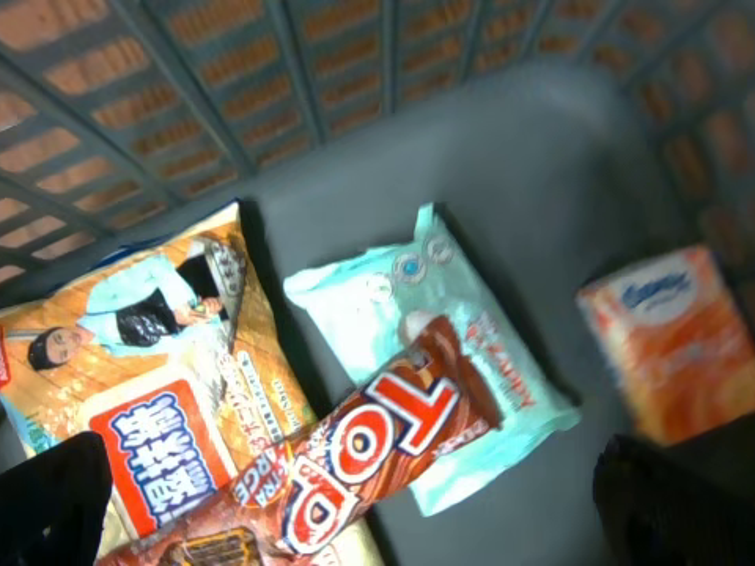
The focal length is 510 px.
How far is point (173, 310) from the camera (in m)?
0.216
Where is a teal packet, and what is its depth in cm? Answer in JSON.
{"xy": [373, 296], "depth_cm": 22.4}
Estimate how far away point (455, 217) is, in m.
0.248
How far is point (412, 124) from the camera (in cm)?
24.8
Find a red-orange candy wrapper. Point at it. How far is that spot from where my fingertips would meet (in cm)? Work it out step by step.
Where the fingertips would meet: at (342, 464), depth ≈ 9.5 cm
Red-orange candy wrapper: at (423, 409), depth ≈ 20.8 cm
Ahead = object depth - fingertip depth = 20.8 - 9.5 = 11.3 cm
Right of the fingertips ≈ 3.2 cm
Down from the fingertips ≈ 1.8 cm
Total distance = √(ahead² + right² + down²) = √(11.3² + 3.2² + 1.8²) = 11.9 cm
